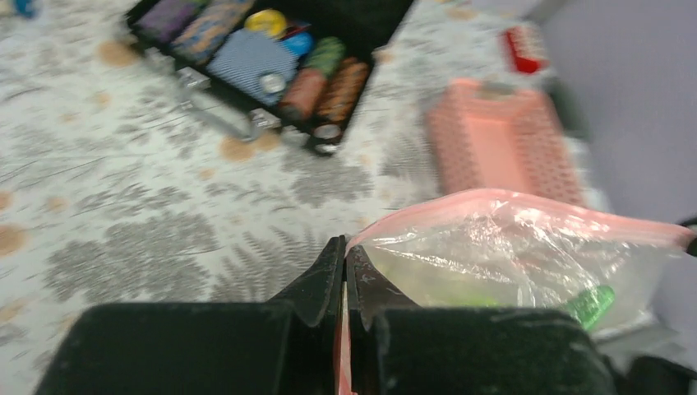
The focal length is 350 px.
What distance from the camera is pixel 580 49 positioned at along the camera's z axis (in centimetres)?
79.7

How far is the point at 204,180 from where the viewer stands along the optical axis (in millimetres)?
416

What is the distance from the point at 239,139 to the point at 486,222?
36.2 centimetres

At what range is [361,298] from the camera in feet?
0.28

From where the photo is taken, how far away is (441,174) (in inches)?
22.29

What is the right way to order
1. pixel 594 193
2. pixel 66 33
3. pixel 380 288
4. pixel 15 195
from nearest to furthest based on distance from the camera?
pixel 380 288
pixel 15 195
pixel 66 33
pixel 594 193

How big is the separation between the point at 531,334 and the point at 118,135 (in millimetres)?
465

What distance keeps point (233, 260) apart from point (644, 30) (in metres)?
0.86

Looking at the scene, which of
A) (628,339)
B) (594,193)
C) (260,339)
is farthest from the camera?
(594,193)

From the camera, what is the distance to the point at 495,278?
17.3 centimetres

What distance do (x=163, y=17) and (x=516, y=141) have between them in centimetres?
59.7

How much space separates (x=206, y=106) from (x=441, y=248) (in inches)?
15.33

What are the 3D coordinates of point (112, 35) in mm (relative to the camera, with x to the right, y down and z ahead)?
(-295, -205, 432)

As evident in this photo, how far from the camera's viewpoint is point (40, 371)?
0.30 m

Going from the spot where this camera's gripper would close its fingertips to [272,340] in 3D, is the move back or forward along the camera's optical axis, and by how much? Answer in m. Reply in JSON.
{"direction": "back", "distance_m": 0.116}

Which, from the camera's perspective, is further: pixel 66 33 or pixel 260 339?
pixel 66 33

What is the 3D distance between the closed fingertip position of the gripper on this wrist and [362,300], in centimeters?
6.7

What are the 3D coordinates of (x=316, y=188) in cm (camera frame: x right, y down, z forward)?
(-4.5, -1.8, 47.0)

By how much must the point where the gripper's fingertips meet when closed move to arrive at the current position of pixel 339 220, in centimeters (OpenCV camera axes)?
(-1.3, 0.7, 31.8)

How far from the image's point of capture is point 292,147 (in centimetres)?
47.7

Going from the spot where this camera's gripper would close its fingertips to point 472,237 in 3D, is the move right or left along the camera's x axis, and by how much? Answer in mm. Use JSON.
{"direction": "right", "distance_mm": 60}

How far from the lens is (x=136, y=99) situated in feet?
1.37

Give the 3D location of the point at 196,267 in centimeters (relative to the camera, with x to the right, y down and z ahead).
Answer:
(-16.7, 7.2, 38.1)

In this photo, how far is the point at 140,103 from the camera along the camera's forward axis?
0.42 meters

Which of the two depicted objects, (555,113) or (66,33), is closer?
(66,33)

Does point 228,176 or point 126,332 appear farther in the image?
point 228,176

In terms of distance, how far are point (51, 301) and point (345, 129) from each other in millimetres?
368
